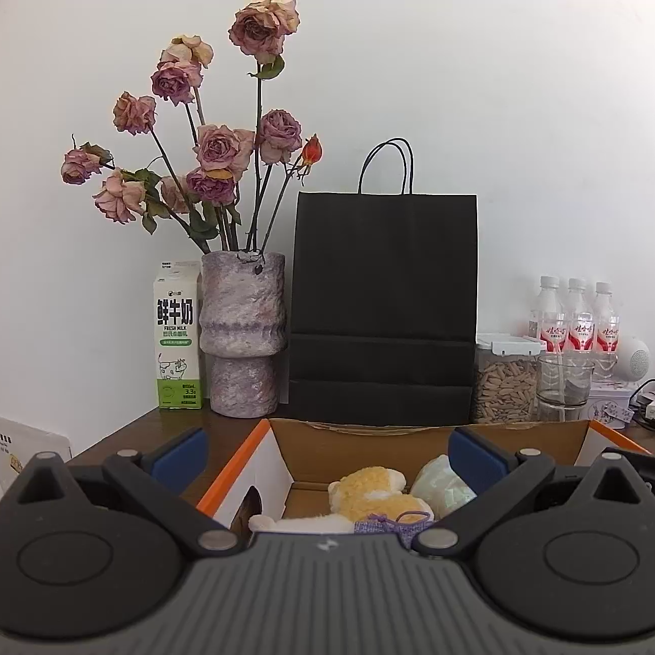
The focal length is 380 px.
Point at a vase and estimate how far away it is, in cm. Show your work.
Position in the image: (244, 317)
Endpoints: (242, 252), (242, 417)
Size in the image = 417 - 252 = 165 px
Real size ≈ 24.0 cm
Distance = focal length · real size / size in the image = 380 · 24.0 / 165 = 55.3 cm
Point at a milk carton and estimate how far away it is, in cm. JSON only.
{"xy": [176, 282], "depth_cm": 54.9}
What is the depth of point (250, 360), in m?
0.538
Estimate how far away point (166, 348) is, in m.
0.555
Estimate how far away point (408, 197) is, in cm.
49.2
